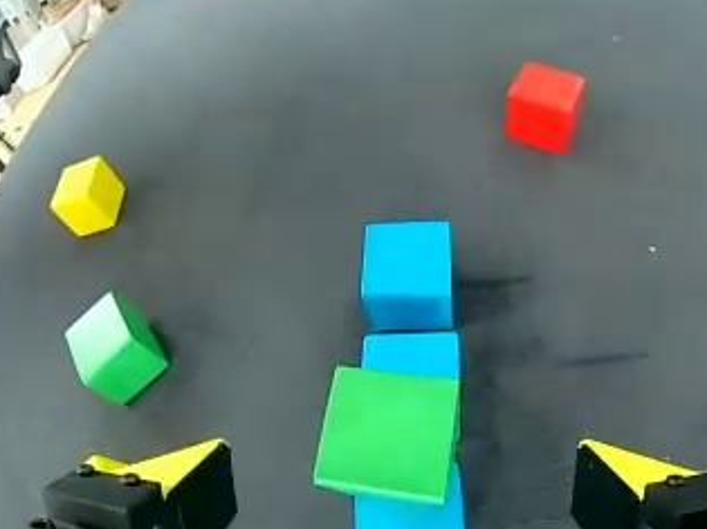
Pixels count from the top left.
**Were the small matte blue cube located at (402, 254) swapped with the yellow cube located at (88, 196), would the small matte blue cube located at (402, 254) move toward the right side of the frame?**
No.

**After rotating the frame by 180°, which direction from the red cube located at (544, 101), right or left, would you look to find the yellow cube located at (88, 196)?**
Right.

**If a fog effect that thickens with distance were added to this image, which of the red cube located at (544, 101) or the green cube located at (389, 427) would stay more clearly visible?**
The green cube.

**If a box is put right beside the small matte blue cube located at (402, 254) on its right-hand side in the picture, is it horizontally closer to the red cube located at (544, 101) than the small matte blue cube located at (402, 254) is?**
Yes.

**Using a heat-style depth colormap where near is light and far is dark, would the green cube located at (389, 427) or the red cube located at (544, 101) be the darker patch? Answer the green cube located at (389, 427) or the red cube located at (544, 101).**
The red cube.

